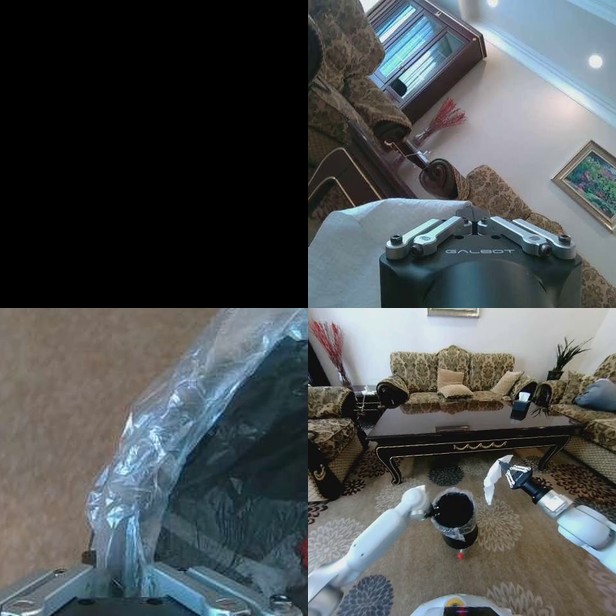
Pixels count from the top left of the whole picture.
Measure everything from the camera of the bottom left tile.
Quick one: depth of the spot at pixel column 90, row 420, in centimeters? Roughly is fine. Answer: 52 centimeters
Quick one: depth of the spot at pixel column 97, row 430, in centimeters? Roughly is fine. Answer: 52 centimeters
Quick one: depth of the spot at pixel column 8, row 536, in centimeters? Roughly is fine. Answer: 46 centimeters
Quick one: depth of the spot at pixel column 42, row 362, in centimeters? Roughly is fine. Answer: 52 centimeters
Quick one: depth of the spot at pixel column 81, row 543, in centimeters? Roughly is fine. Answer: 48 centimeters
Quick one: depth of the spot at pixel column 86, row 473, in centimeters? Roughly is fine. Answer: 50 centimeters
